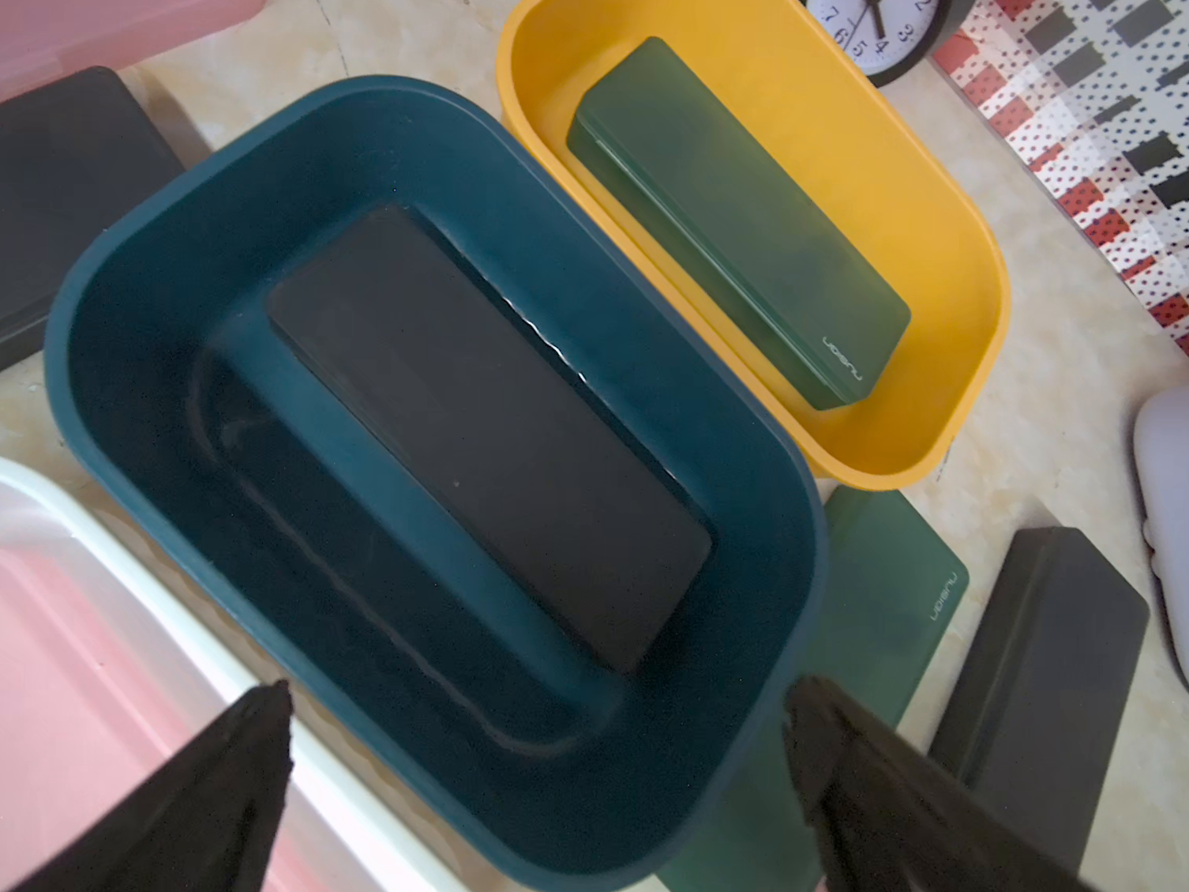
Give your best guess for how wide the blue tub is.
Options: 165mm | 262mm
165mm

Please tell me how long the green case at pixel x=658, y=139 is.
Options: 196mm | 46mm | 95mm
196mm

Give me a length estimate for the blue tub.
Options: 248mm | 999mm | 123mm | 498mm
248mm

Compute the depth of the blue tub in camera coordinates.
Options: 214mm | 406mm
214mm

